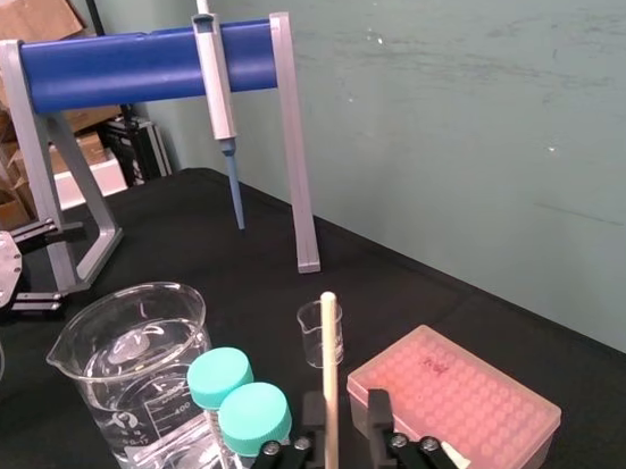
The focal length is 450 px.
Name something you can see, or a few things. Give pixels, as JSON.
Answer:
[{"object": "thermometer", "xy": [328, 387]}]

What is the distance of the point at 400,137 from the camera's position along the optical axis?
32.91 inches

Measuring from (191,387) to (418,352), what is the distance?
0.566 feet

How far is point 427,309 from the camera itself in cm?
45.3

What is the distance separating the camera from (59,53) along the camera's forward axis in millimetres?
461

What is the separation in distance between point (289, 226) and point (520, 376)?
36.5 centimetres

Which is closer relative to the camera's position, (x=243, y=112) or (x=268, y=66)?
(x=268, y=66)

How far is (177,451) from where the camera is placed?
0.857 feet

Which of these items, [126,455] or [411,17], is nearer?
[126,455]

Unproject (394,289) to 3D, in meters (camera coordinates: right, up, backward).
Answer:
(0.090, -0.060, -0.489)

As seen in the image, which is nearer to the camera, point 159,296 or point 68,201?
point 159,296

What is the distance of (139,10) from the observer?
4.791 ft

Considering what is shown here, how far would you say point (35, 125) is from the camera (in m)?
0.472

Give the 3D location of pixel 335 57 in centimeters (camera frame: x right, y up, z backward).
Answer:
(4.5, 34.6, -88.2)

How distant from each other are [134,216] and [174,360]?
0.510 metres

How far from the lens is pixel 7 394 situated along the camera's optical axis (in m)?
0.408

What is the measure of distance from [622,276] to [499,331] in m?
0.335

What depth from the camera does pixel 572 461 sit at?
0.298 meters
